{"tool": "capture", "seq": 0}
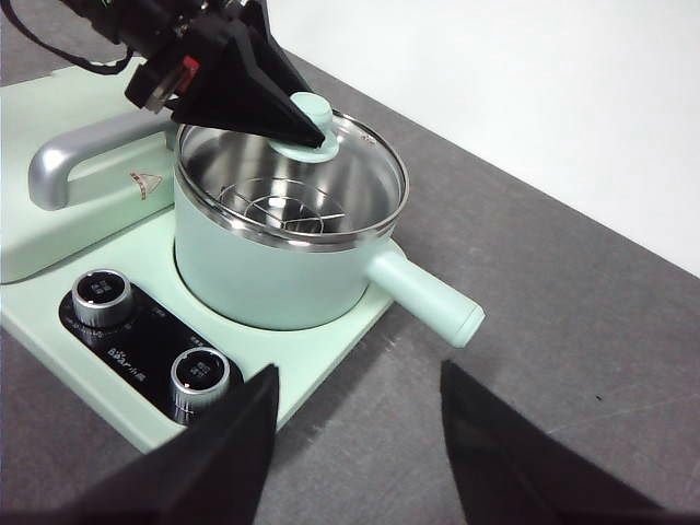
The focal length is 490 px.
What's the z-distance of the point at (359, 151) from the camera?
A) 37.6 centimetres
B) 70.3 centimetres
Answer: A
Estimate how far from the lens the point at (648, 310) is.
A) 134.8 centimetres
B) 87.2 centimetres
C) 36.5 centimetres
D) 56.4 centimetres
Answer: D
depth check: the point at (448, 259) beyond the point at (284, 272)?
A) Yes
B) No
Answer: A
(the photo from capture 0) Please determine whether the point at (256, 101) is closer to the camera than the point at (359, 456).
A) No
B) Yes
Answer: B
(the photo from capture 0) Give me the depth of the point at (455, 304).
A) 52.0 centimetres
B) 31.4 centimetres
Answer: B
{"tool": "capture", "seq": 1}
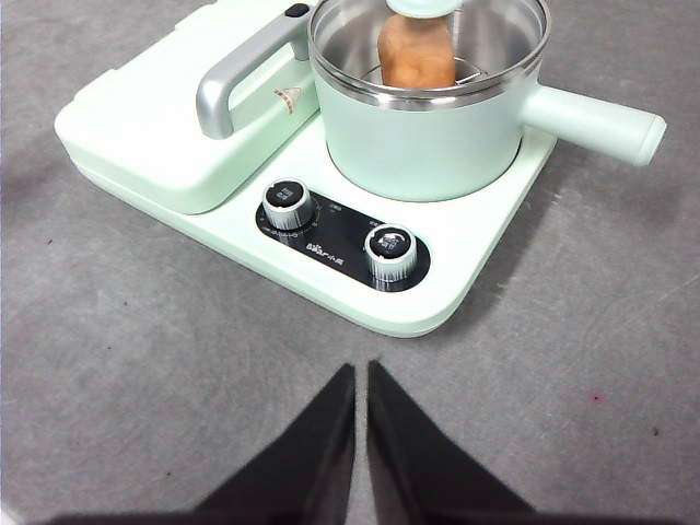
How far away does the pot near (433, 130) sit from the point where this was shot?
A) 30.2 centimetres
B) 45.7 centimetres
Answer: A
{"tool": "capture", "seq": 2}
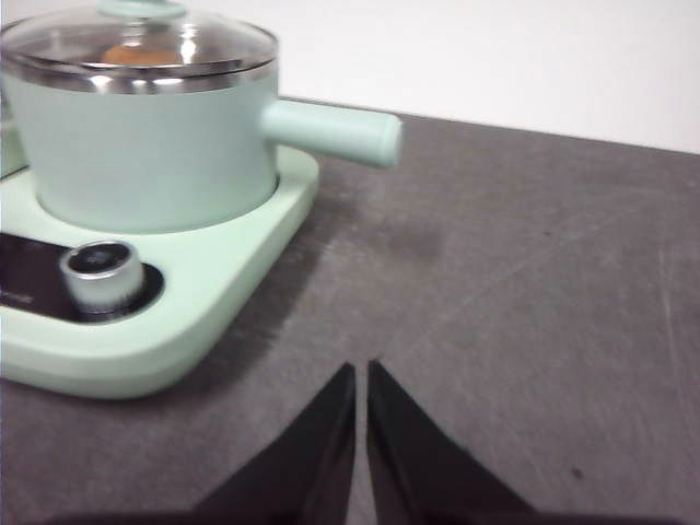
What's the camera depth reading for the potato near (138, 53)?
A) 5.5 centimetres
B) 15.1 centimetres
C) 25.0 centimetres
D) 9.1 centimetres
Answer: C
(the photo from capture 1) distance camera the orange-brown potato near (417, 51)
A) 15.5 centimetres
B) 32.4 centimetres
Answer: B
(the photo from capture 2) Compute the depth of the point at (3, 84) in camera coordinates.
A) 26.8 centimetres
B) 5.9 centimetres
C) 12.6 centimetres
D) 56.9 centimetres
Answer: A
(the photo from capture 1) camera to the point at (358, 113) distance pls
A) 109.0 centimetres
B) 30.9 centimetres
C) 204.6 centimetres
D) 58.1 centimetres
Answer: B
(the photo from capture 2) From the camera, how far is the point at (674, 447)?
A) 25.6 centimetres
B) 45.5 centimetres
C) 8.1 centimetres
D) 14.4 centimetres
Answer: A
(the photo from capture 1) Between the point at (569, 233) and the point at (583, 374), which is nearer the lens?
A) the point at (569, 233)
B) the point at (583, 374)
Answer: B
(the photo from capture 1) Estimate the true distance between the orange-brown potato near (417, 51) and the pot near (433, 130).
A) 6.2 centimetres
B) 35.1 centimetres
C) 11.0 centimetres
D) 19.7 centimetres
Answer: A
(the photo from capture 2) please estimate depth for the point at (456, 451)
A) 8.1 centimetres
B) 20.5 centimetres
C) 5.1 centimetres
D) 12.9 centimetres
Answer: A
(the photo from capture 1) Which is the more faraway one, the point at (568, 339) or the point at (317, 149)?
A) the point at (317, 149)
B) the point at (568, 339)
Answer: A
